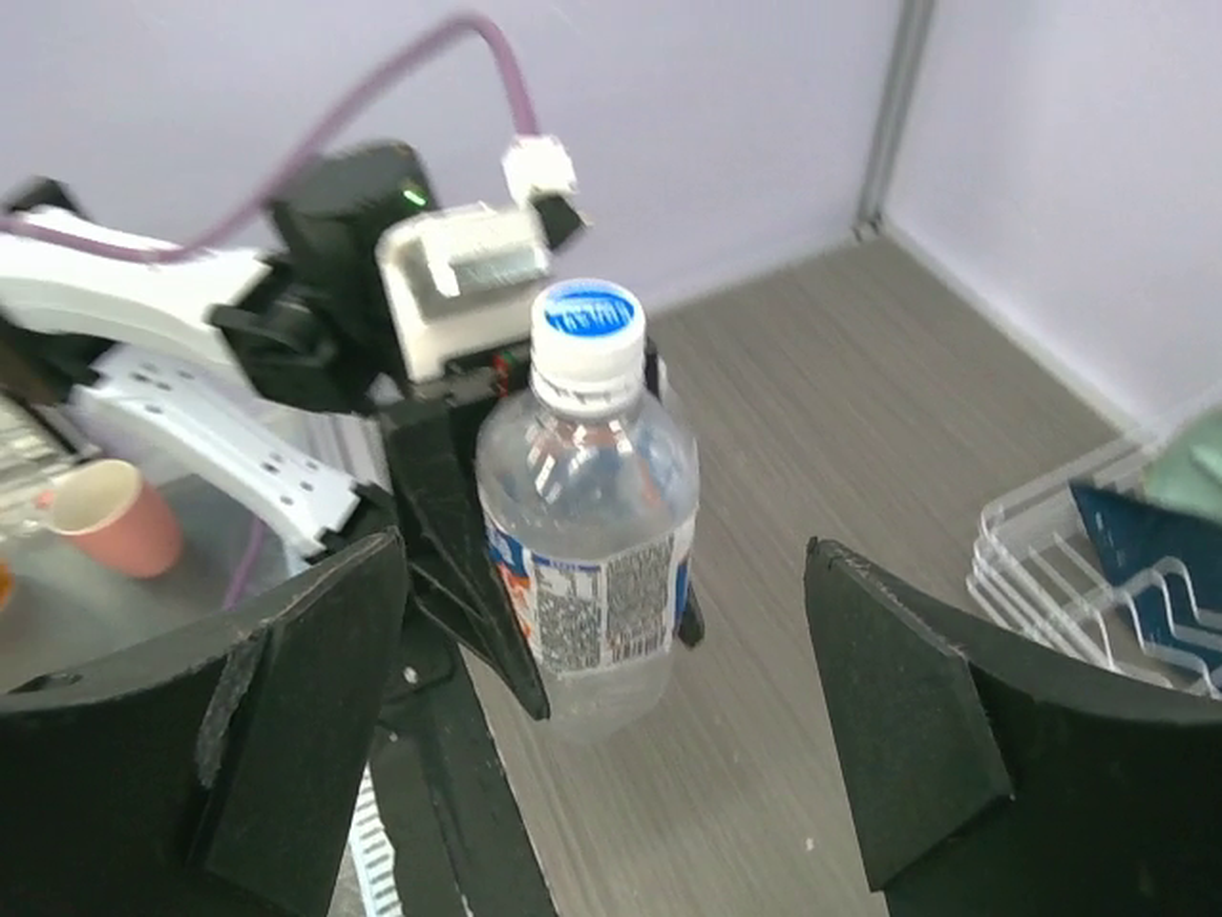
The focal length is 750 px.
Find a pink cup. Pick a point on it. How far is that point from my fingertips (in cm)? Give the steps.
Where the fingertips would meet: pixel (599, 548), depth ≈ 14.9 cm
Pink cup: pixel (107, 511), depth ≈ 70.0 cm
Forward = object depth - fingertip depth = 70.0 - 14.9 = 55.1 cm
Right of the fingertips ≈ -47.6 cm
Down from the fingertips ≈ 3.3 cm
Total distance = √(forward² + right² + down²) = √(55.1² + (-47.6)² + 3.3²) = 72.9 cm
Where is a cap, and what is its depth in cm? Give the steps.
Location: (587, 323)
Edge pixels: (588, 279), (588, 413)
Span in pixels = 413 - 279 = 134 px
Physical span ≈ 3.5 cm
Depth = focal length × physical span / span in pixels = 750 × 3.5 / 134 = 19.6 cm
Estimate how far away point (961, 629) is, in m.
0.093
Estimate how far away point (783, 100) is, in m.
0.861
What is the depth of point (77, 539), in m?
0.658
